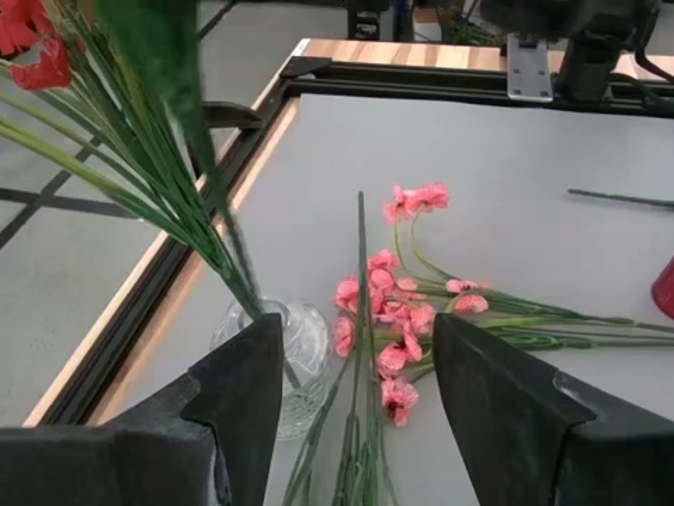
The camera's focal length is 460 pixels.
how far away is the spot at 30,245 from the pink flower at 393,331 Roughly 70.5 inches.
Guess how far the spot at 344,468 is from the lens. Roughly 11.1 inches.
depth of the pink flower at 393,331 Roughly 13.0 inches.
Compute the depth of the spot at 660,319 in camera coordinates. Roughly 14.0 inches.
Estimate the true distance between the spot at 586,301 and the spot at 520,236. Roughly 3.2 inches.
